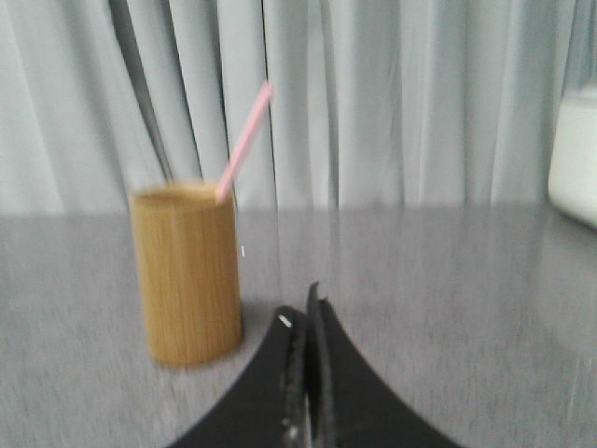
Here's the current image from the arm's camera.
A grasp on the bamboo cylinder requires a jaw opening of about 3.0 inches.
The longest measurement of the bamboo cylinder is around 6.0 inches.
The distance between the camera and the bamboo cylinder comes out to 13.5 inches.
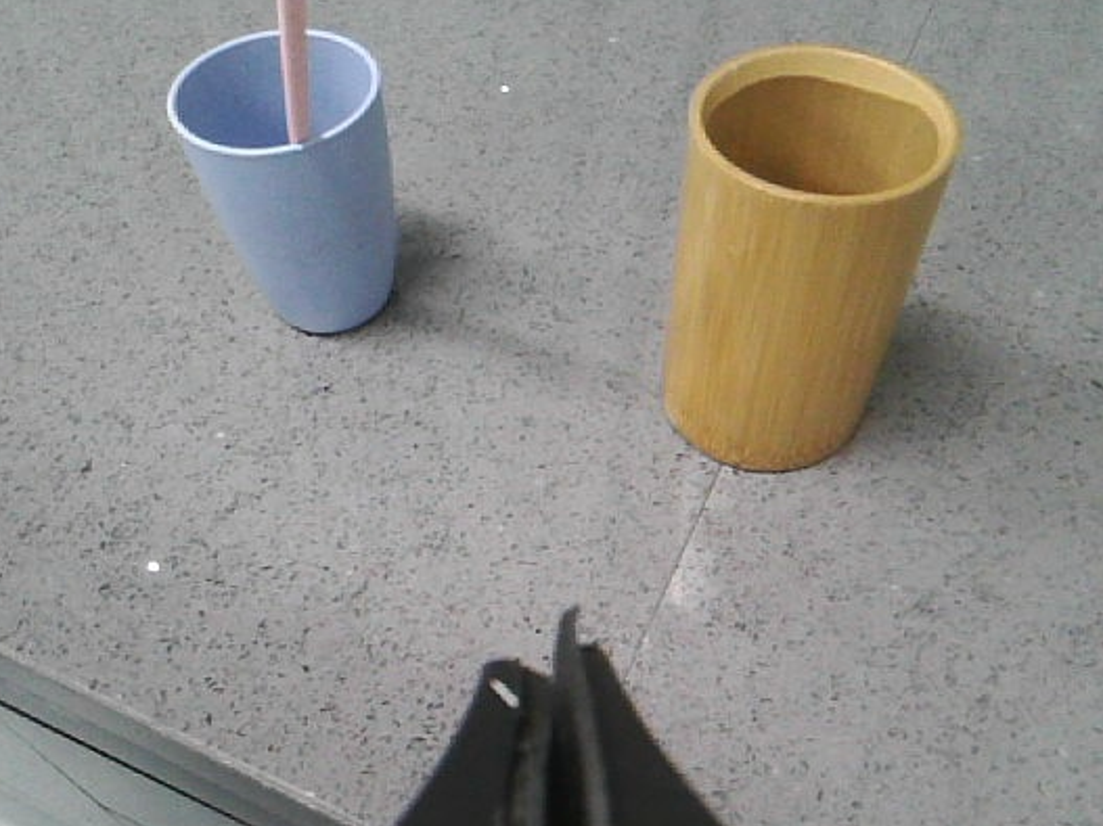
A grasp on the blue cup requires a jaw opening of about 2.8 inches.
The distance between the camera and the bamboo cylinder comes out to 14.3 inches.
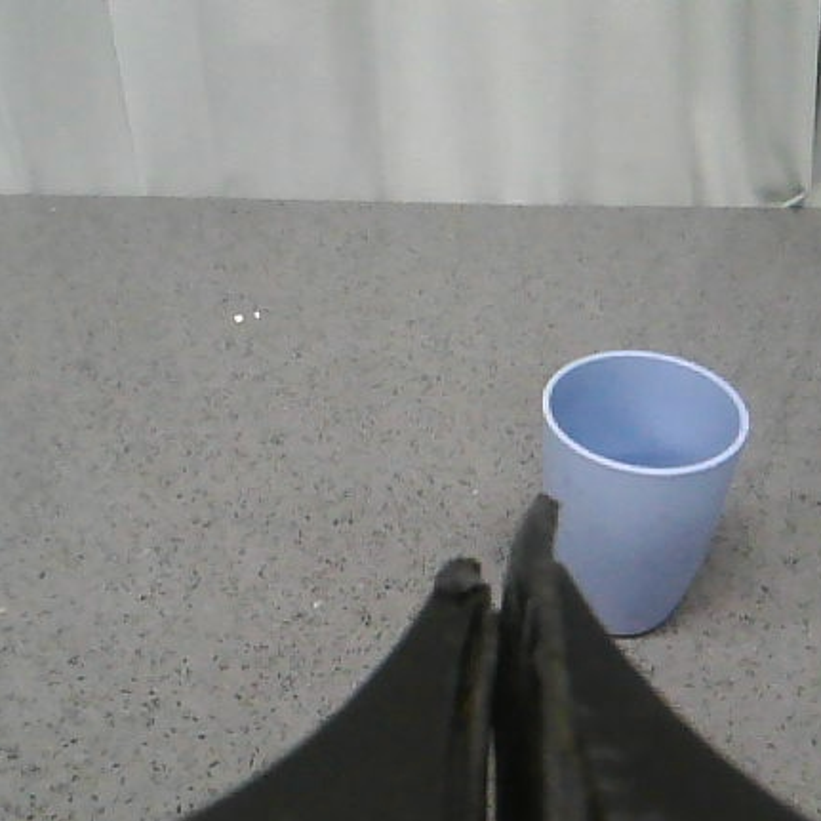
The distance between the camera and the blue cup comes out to 16.1 inches.
